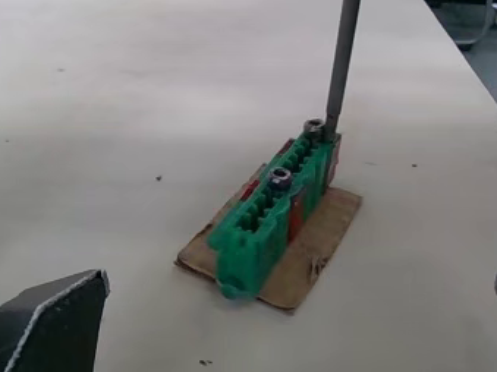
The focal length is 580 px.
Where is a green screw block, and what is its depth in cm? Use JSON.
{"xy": [254, 233], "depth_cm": 11.5}
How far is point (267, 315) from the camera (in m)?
0.12
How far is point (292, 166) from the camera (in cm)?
12.8
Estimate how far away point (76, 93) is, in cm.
17.6
